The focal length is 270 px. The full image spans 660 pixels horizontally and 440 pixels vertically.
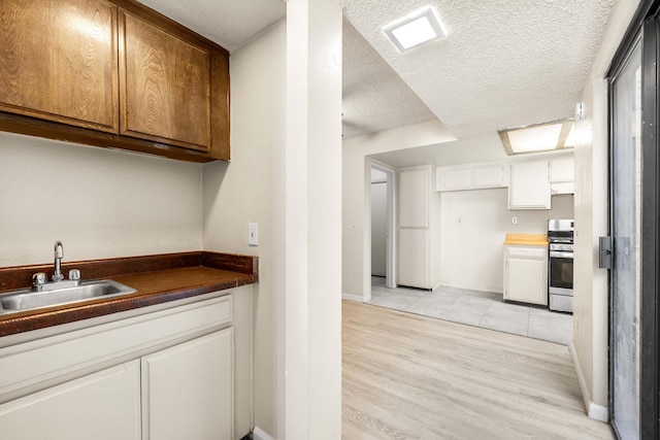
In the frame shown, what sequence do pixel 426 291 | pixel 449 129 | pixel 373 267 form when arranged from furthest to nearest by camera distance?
pixel 373 267 > pixel 426 291 > pixel 449 129

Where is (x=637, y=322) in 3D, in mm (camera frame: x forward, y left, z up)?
(1239, -1417, -470)

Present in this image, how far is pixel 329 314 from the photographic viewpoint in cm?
125

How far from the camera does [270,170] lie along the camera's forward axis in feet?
4.70

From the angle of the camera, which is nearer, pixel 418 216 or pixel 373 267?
pixel 418 216

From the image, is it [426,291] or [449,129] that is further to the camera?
[426,291]

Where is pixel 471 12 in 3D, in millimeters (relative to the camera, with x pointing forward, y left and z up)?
(1396, -736, 1075)

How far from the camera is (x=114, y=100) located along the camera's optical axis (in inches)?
50.4

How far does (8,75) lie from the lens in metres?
1.03

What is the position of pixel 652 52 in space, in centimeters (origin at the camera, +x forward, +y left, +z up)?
(104, -125, 65)

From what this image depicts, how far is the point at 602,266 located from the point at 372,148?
295cm

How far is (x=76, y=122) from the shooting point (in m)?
1.19

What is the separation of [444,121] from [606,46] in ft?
4.64

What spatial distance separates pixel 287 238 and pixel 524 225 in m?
4.55

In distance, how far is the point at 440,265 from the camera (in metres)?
5.09

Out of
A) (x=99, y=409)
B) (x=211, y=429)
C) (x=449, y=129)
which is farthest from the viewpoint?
(x=449, y=129)

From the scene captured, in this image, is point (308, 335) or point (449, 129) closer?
point (308, 335)

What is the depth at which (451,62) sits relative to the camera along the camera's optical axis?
6.01 feet

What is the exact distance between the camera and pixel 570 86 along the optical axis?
2082 millimetres

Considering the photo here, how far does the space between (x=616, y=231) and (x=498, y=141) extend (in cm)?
224

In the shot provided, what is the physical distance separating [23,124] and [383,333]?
9.98ft

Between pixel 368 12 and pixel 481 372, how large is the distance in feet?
8.61

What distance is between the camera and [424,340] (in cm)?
273
